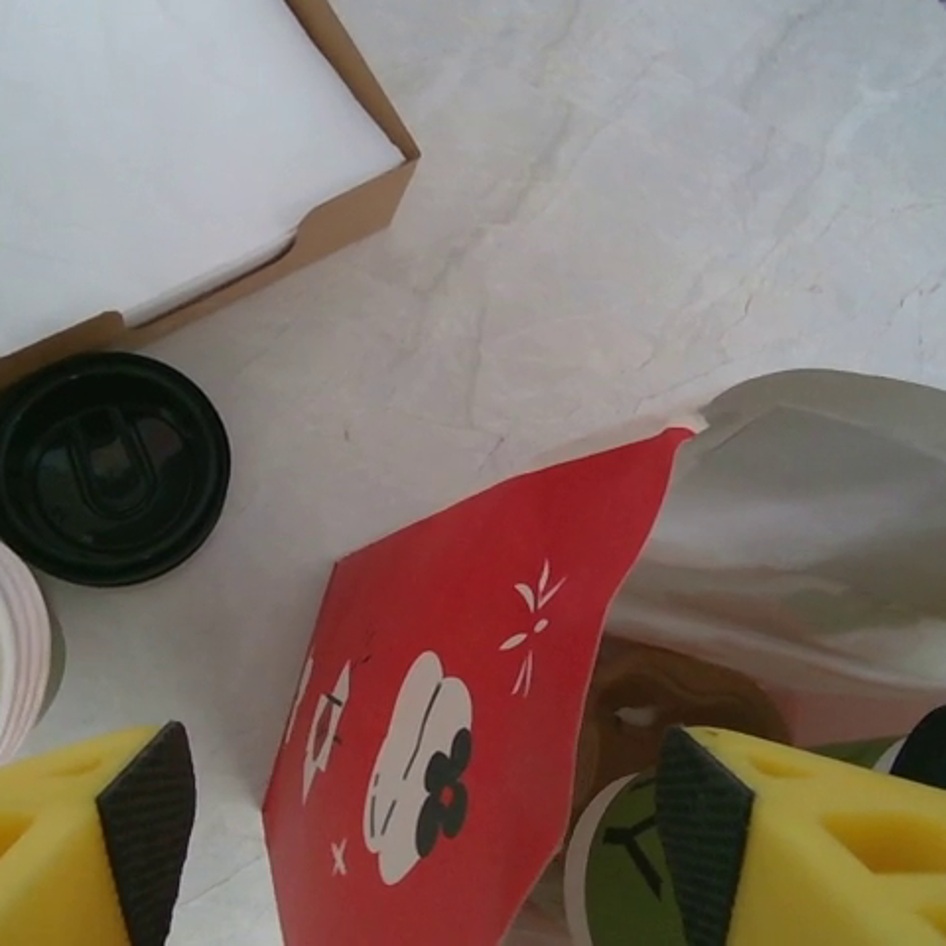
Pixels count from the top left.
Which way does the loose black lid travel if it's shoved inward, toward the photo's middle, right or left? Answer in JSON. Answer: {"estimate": "right"}
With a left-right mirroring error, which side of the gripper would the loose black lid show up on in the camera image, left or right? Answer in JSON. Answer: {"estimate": "right"}
